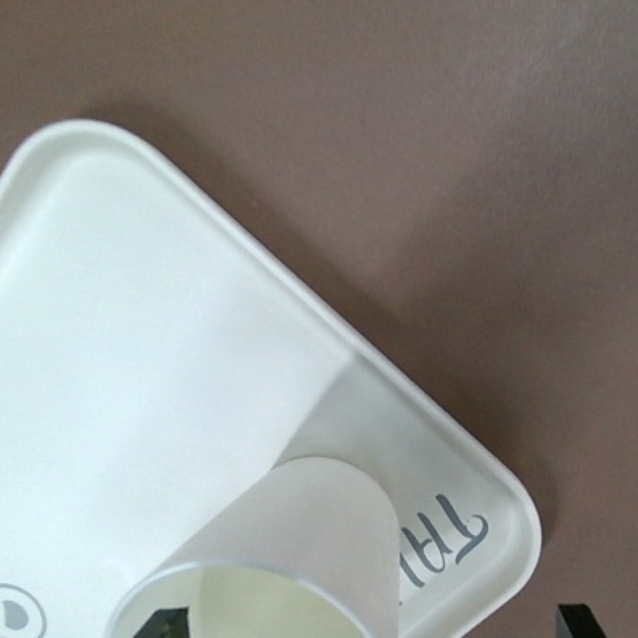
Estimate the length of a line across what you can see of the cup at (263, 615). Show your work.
Real span ≈ 6.9 cm
Opposite edges: (113, 615), (397, 615)
Span in pixels = 397 - 113 = 284 px
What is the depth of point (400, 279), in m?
0.205
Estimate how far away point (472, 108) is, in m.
0.186
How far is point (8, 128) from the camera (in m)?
0.206
